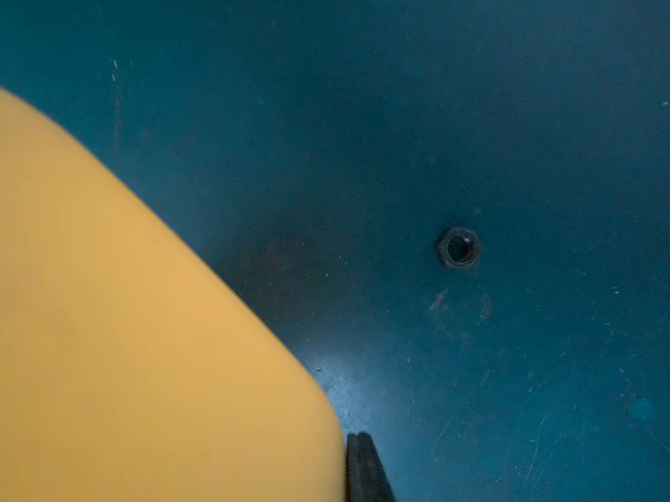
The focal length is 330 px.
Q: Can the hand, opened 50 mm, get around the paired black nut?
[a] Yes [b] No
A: a
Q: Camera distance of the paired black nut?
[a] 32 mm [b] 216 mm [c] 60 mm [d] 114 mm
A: b
